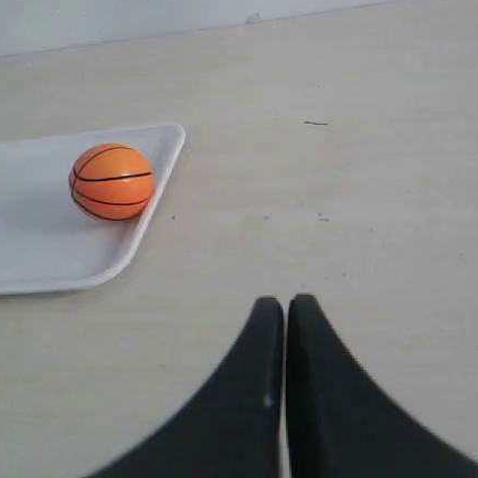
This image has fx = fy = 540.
Suppose you drive the end effector forward by 140 mm. Would you still come up short of the white tray located at column 2, row 235?
1: No
2: Yes
=> 2
Would you say the orange ball located at column 110, row 180 is less than 100 mm from the gripper's fingertips?
1: No
2: Yes
=> 1
